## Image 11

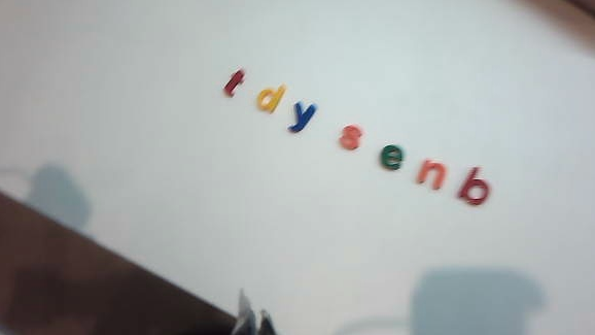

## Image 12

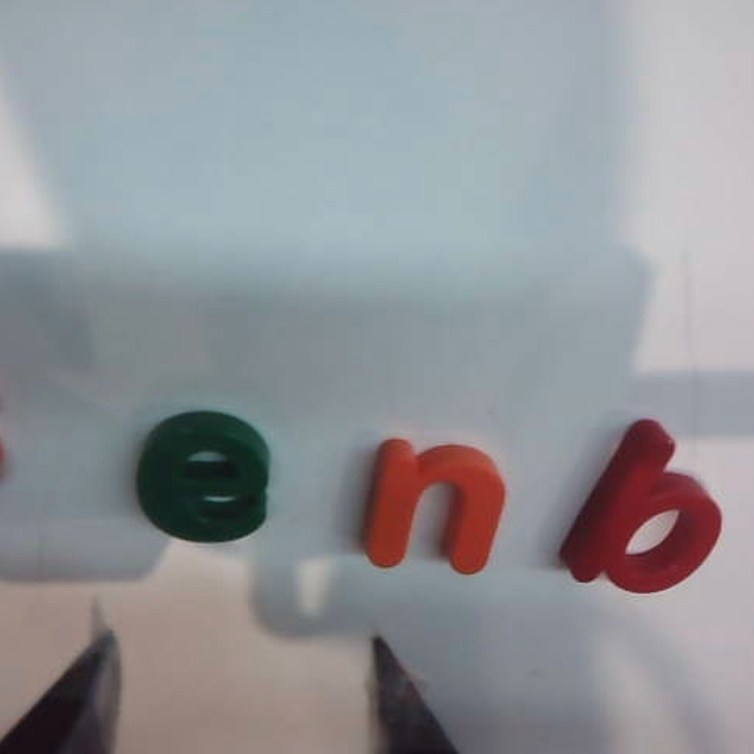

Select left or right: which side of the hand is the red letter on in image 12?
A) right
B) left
A
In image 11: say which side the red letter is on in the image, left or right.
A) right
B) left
A
